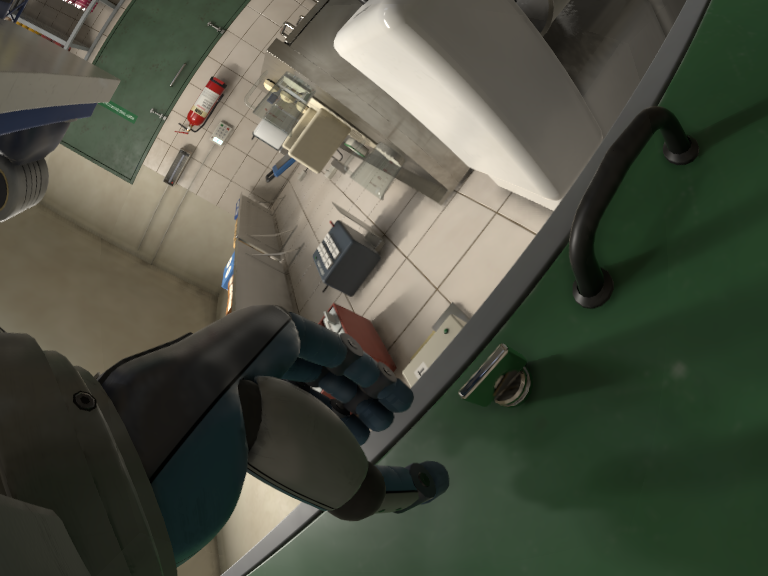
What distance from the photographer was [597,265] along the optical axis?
0.13 meters

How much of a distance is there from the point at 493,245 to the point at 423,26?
560mm

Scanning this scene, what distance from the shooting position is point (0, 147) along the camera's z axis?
0.29 meters

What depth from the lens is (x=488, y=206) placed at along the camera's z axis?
90.4cm

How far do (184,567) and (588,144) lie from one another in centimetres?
193.1

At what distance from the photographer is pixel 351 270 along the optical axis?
1165 mm

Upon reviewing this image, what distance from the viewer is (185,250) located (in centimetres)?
281.1

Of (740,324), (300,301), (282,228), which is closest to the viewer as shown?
(740,324)

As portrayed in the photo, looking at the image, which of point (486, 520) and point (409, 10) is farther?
point (409, 10)

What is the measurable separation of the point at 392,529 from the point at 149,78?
3121 millimetres

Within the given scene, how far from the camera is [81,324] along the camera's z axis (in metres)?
1.67

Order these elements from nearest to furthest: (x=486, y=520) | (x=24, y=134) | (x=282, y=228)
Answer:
(x=486, y=520)
(x=24, y=134)
(x=282, y=228)

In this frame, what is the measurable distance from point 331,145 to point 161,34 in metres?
2.24

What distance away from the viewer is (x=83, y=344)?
62.30 inches

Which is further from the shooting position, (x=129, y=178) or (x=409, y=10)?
(x=129, y=178)

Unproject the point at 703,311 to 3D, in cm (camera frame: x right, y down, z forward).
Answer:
(12.6, 0.9, 10.3)

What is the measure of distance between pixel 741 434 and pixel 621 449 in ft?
0.16

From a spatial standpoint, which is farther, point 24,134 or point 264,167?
point 264,167

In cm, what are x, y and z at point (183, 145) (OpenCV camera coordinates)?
(-158.2, -112.5, 240.2)

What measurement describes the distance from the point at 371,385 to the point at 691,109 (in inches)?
8.79

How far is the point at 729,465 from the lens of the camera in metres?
0.07

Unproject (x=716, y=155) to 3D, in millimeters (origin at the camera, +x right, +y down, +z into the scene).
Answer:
(160, -64, 113)

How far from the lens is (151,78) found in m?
2.04
